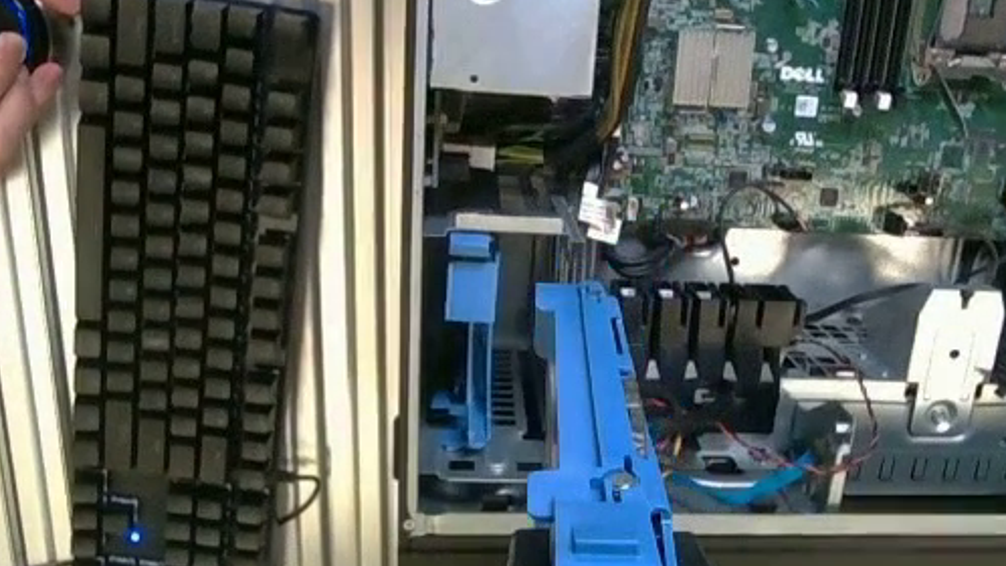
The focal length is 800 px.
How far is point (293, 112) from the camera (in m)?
0.44
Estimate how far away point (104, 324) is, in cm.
47.2
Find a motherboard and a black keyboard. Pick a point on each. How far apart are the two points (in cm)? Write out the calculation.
Motherboard: at (881, 45), depth ≈ 46.4 cm
Black keyboard: at (194, 83), depth ≈ 43.1 cm
Offset in the image plane ≈ 38.9 cm
Depth offset = 46.4 - 43.1 = 3.3 cm
Straight-line distance = sqrt(offset in the image plane^2 + depth offset^2) = sqrt(38.9^2 + 3.3^2) = 39.0 cm
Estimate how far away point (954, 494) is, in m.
0.46
